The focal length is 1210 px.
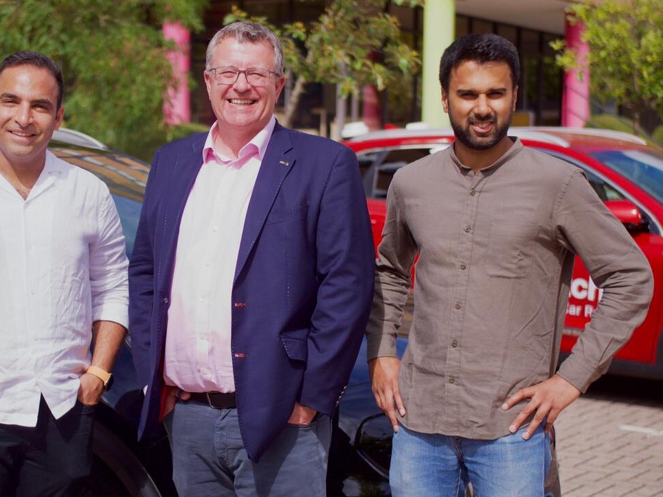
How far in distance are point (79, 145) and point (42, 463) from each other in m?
2.41

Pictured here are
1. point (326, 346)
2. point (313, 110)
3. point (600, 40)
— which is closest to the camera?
point (326, 346)

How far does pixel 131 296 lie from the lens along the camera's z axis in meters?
3.26

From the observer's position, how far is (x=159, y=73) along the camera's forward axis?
11493 mm

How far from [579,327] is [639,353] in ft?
1.38

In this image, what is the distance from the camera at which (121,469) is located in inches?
139

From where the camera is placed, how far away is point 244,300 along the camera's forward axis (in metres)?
2.98

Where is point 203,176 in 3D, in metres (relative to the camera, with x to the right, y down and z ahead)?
(-0.34, -0.19, 3.15)

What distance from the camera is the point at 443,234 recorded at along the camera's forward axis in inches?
121

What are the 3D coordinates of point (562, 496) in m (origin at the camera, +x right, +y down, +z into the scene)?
(1.10, 1.19, 5.85)

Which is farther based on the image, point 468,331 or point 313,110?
point 313,110

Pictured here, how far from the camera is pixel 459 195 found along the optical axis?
10.1 feet

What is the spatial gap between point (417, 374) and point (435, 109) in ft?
64.7

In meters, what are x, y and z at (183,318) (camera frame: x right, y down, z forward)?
(-0.38, 0.18, 3.06)

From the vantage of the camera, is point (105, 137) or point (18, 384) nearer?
point (18, 384)

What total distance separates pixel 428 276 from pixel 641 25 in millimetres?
19992

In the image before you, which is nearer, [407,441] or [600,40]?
[407,441]

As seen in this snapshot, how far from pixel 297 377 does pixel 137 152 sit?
34.3 ft

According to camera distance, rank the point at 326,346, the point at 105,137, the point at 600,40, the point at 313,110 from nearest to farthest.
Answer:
1. the point at 326,346
2. the point at 105,137
3. the point at 600,40
4. the point at 313,110

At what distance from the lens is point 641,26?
21798mm

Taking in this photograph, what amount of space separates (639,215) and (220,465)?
481 centimetres

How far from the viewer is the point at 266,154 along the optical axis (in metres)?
3.07

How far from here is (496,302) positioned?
119 inches
